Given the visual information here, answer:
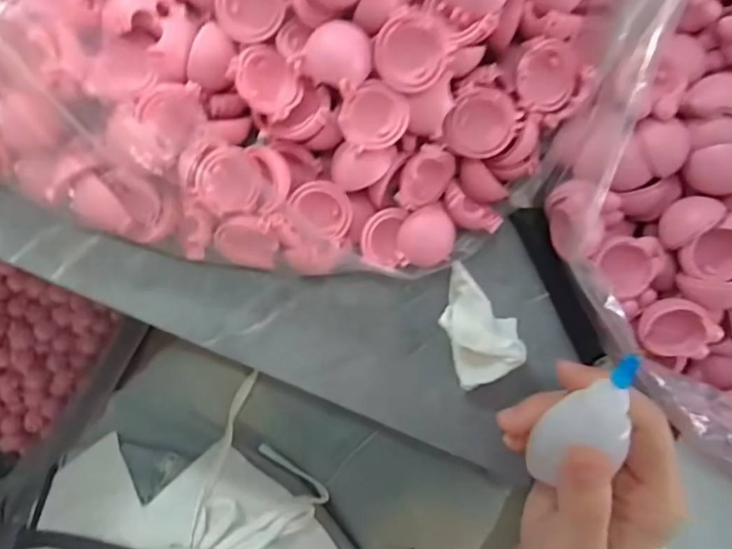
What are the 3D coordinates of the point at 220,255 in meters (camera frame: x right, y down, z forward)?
(-0.070, -0.009, 0.265)

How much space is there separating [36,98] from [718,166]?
0.962ft

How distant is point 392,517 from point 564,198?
0.304 metres

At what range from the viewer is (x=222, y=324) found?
280 millimetres

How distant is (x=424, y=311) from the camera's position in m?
0.289

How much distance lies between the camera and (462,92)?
24.3cm

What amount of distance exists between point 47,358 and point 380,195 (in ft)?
2.433

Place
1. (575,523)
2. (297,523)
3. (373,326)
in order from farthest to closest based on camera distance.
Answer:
(297,523), (373,326), (575,523)

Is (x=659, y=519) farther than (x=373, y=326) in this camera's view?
No

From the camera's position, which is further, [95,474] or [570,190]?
[95,474]

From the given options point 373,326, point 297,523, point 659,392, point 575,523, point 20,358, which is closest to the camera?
point 575,523

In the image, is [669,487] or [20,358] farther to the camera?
[20,358]

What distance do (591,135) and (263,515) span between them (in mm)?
327

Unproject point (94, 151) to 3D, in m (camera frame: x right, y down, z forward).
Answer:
(-0.117, -0.053, 0.239)

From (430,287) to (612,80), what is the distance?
0.128 metres

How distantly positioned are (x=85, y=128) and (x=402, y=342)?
0.178 metres

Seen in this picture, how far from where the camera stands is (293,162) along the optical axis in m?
0.261

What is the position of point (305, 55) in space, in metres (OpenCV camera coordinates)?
(-0.025, -0.093, 0.233)

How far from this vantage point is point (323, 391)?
29.0cm

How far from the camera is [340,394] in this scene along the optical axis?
290 millimetres

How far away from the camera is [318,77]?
23.5 cm

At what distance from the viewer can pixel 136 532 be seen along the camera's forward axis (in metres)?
0.377

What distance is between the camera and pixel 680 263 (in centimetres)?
25.8
